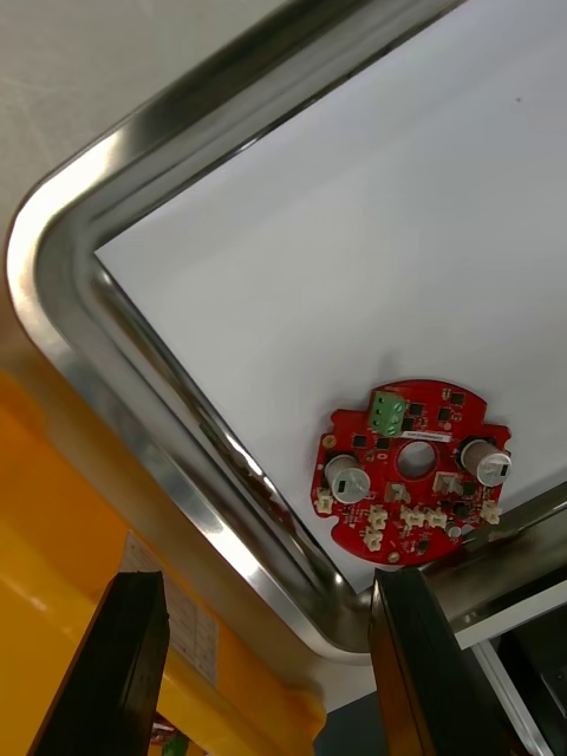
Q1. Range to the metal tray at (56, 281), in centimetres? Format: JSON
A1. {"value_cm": 15.3}

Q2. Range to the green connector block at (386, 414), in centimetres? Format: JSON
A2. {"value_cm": 19.3}

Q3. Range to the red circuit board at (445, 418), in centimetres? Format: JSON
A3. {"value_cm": 20.4}

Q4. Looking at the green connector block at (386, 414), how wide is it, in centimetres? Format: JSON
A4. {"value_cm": 1.3}

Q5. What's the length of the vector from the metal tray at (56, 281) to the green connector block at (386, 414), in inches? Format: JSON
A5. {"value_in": 5.3}

